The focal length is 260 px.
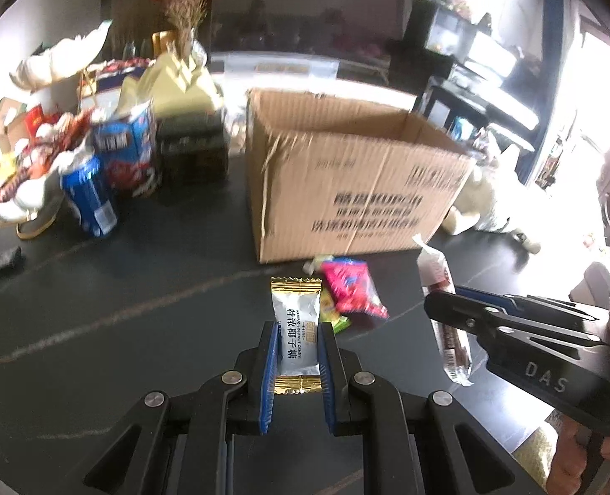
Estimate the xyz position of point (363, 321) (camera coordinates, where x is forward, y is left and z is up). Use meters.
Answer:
(0.259, -0.062, -0.078)

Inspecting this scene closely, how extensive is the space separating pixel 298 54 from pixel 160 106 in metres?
1.333

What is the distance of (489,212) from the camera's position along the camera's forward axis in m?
0.373

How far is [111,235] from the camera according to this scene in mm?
274

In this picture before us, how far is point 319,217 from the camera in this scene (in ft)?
0.808

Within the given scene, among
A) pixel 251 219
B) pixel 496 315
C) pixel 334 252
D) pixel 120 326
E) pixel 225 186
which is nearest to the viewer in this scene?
pixel 496 315

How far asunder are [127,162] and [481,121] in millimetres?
1877

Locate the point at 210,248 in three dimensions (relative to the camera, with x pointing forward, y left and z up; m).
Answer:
(0.289, 0.111, 0.000)

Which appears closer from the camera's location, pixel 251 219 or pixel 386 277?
pixel 386 277

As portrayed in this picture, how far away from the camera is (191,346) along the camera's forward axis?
212 mm

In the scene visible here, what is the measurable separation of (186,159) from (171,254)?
14.4 cm

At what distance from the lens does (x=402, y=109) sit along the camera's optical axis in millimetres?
320

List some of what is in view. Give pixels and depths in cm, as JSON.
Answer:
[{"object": "blue can", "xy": [90, 202], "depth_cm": 22.5}, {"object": "green packet", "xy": [332, 313], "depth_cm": 24.5}, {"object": "blue carton", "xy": [127, 152], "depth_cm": 26.3}]

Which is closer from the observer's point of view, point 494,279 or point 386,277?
point 386,277

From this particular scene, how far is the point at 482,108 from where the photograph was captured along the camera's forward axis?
1.310 metres

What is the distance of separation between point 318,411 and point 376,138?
357mm

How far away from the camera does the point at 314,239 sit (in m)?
0.270

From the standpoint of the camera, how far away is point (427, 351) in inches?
9.64
